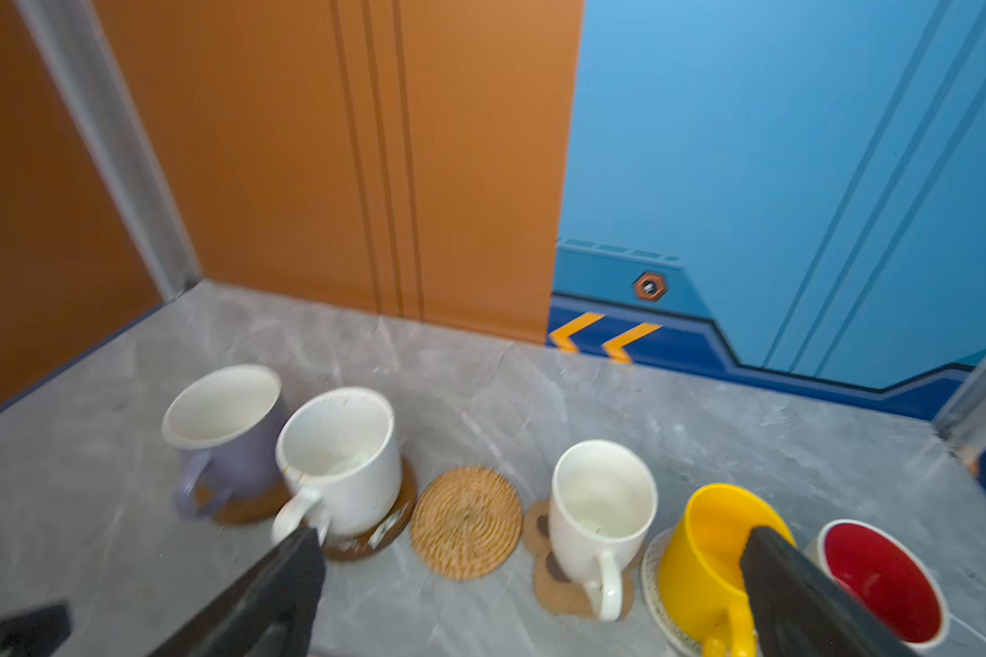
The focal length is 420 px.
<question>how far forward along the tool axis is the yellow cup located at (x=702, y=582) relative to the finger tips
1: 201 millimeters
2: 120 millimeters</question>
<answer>2</answer>
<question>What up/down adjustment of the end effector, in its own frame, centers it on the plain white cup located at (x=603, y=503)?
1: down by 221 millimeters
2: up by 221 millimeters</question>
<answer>1</answer>
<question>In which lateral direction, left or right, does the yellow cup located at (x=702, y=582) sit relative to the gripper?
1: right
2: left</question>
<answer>1</answer>
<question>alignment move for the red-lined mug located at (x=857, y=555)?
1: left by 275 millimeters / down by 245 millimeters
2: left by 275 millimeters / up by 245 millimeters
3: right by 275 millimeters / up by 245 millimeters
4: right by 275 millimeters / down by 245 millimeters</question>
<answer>4</answer>
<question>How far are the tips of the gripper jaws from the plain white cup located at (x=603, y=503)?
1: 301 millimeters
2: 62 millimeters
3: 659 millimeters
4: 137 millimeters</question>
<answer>1</answer>
